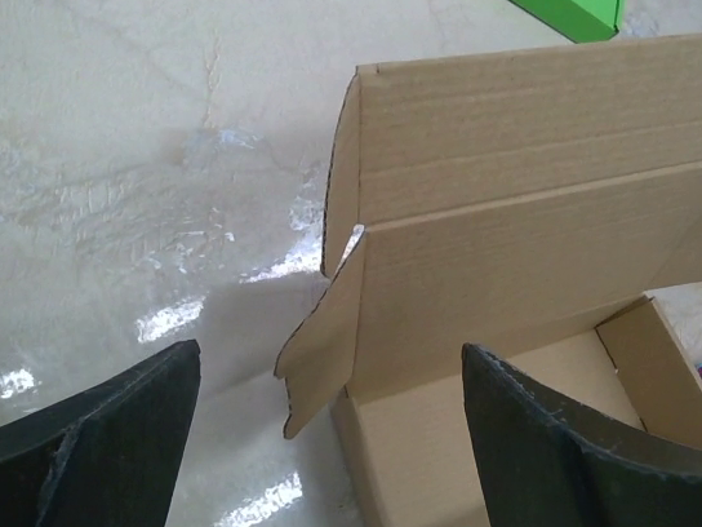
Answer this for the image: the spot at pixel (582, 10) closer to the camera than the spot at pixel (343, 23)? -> no
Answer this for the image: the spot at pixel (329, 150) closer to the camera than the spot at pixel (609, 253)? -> no
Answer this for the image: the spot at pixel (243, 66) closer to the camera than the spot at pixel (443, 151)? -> no
